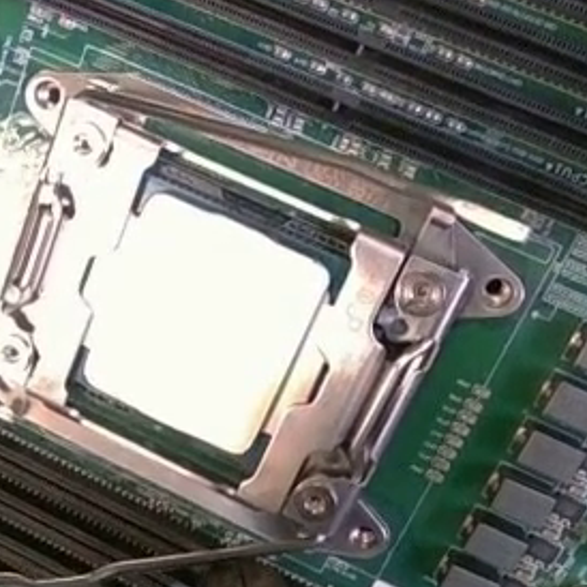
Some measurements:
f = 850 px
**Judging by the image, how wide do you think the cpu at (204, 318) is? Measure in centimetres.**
~4.3 centimetres

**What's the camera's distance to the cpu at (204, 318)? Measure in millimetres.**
~163 millimetres

